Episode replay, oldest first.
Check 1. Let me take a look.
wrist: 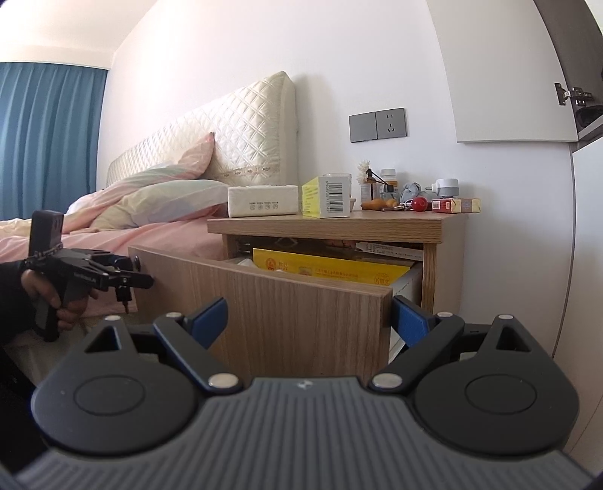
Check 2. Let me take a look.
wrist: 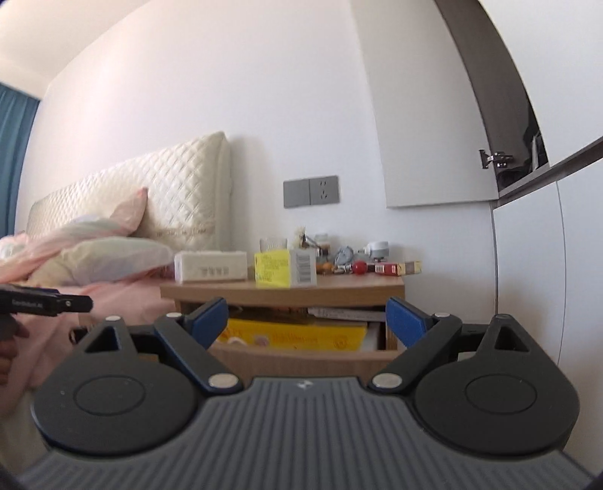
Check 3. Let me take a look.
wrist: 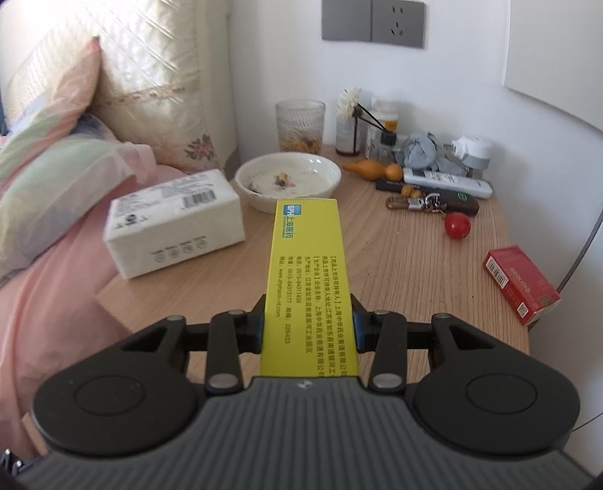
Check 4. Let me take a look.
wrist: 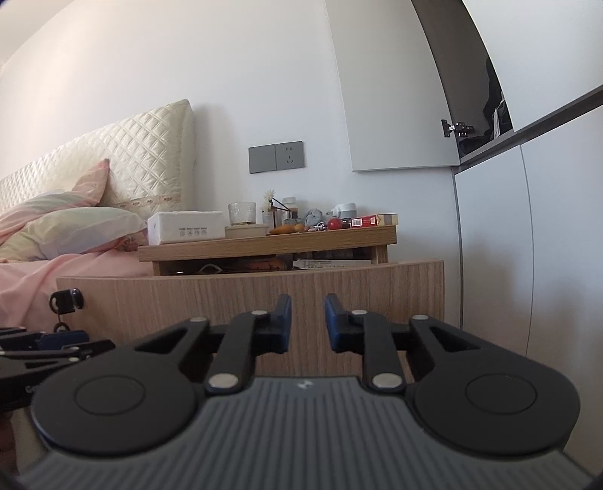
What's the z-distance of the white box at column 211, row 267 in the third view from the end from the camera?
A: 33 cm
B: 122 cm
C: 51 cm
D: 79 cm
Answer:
C
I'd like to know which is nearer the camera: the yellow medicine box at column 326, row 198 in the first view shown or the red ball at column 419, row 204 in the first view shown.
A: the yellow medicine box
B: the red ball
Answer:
A
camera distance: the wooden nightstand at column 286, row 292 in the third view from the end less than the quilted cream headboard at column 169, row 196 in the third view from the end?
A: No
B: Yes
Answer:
B
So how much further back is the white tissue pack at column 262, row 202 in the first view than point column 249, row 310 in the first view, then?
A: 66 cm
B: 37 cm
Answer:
B
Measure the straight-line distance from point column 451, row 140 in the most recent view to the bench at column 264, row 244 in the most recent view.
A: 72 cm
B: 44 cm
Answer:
A
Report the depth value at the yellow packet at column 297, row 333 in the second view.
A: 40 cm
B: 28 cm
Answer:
A
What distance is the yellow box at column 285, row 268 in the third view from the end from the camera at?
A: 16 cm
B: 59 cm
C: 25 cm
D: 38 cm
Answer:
D
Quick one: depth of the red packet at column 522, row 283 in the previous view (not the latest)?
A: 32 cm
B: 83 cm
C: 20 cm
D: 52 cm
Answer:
C
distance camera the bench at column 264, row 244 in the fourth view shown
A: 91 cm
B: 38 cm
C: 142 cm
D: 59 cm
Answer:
B
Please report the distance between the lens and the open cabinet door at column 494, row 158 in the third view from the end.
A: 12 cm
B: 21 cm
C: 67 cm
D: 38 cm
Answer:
C
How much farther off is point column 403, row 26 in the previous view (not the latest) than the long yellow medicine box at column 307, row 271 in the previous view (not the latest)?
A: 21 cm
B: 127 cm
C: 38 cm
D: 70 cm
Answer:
A
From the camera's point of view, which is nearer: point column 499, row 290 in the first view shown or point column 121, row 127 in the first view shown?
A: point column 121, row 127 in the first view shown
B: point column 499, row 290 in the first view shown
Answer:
B
